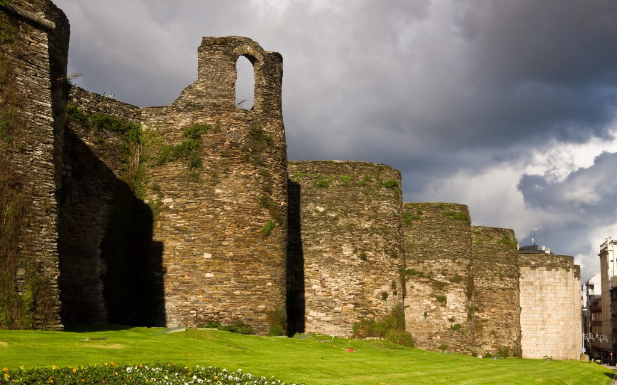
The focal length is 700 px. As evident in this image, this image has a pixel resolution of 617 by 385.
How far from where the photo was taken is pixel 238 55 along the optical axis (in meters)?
27.9

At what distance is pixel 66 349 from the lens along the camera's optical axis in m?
15.9

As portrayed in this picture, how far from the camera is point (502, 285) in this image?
140ft

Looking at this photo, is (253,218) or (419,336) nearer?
(253,218)

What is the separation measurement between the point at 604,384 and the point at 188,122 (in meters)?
21.9

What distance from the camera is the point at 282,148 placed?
28.2 m

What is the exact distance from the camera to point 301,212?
109 feet

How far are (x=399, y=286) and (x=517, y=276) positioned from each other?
13613 millimetres

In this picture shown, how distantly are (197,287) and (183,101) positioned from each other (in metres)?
7.46

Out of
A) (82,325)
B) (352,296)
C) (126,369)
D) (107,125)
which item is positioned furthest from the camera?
(352,296)

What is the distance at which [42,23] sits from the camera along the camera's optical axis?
20531 mm

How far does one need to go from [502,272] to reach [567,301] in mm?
7924

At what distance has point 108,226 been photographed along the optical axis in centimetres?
2519

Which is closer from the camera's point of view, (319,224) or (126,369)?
(126,369)

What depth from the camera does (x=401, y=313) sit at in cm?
3378

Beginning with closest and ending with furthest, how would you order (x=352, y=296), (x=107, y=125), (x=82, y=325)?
(x=82, y=325) < (x=107, y=125) < (x=352, y=296)

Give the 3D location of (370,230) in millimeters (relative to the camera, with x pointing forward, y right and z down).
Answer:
(33344, 2935, 1818)

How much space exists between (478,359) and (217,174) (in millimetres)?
16091

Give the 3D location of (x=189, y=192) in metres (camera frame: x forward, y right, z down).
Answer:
(25.98, -4.41, -0.01)

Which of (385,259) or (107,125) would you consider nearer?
(107,125)

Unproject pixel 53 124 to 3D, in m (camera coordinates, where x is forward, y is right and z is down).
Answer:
(20.75, -7.53, -2.00)

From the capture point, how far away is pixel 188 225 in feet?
84.1

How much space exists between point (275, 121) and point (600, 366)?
94.3 feet
